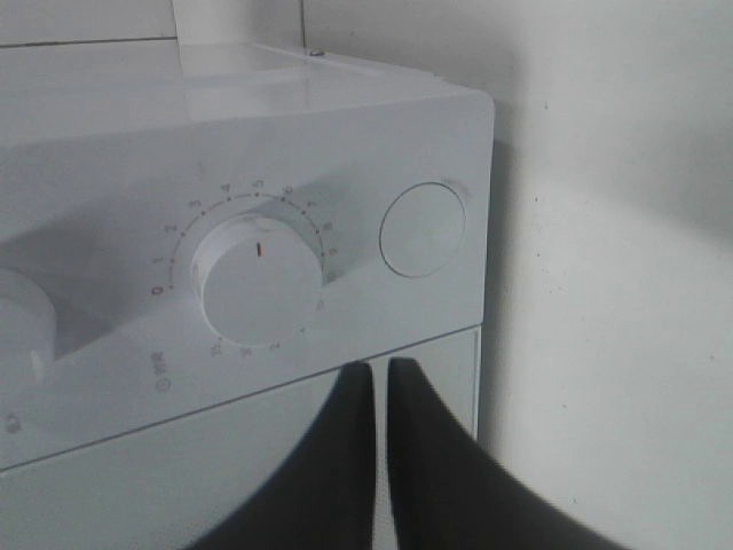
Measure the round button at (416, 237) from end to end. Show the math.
Actual size ≈ 3.5 cm
Endpoints: (394, 269), (451, 189)
Apparent size = √((451 − 394)² + (269 − 189)²) = 98 px
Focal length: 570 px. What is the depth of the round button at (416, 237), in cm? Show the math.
Depth = focal length × actual size ÷ apparent size = 570 × 3.5 ÷ 98 = 20.4 cm
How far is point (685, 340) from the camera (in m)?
0.16
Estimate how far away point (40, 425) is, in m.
0.17
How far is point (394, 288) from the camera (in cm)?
20.9
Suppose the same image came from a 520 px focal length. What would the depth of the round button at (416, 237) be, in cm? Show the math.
Depth = focal length × actual size ÷ apparent size = 520 × 3.5 ÷ 98 = 18.6 cm
